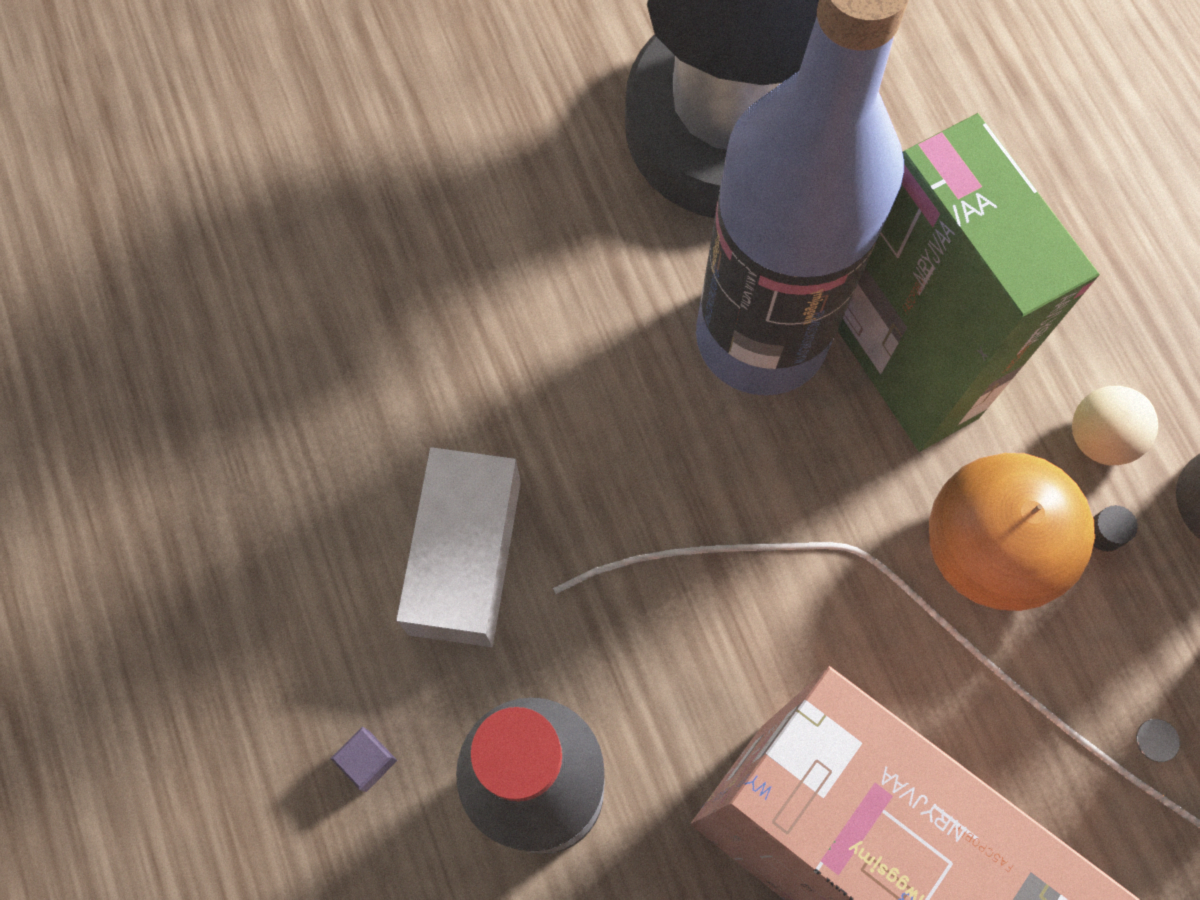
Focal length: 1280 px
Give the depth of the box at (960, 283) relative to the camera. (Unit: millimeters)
Measured from the camera, the box at (960, 283) is 565 millimetres away.
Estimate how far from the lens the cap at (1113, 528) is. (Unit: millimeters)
In this image, the depth of the cap at (1113, 528) is roughly 671 millimetres.
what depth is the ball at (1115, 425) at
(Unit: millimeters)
The depth of the ball at (1115, 425) is 665 millimetres.
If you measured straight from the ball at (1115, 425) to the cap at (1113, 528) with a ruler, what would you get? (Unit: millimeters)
The Euclidean distance from the ball at (1115, 425) to the cap at (1113, 528) measures 54 millimetres.
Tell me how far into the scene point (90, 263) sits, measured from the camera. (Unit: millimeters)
The distance between the lens and point (90, 263) is 739 millimetres.
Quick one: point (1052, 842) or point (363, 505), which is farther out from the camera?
Given point (363, 505) and point (1052, 842), the farther one from the lens is point (363, 505).
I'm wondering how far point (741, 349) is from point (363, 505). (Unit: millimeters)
The direct distance between point (363, 505) and point (741, 349) works out to 221 millimetres.
